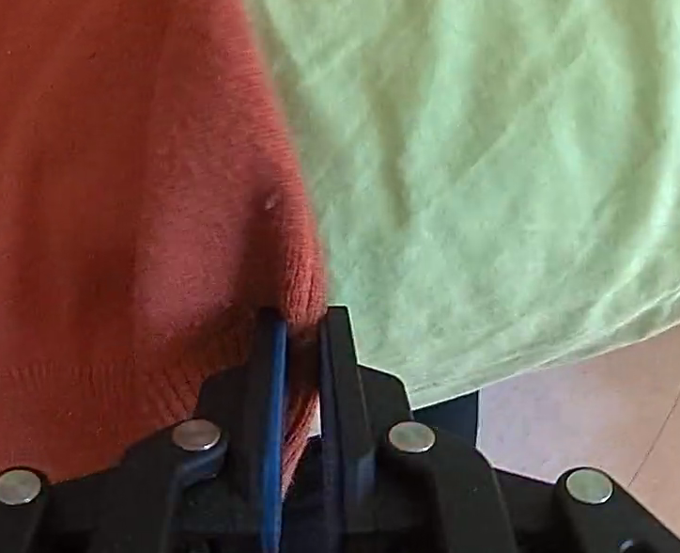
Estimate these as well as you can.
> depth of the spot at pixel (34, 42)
around 16.3 cm
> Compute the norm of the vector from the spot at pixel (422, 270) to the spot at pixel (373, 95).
around 3.9 cm
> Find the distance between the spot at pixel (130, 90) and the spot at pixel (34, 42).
around 5.5 cm
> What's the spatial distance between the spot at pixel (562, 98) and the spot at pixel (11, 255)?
around 16.1 cm
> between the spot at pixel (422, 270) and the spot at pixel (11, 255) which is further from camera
the spot at pixel (11, 255)
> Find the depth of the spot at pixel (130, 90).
around 14.5 cm
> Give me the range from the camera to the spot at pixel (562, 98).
around 11.0 cm
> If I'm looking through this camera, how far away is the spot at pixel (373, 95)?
around 12.0 cm
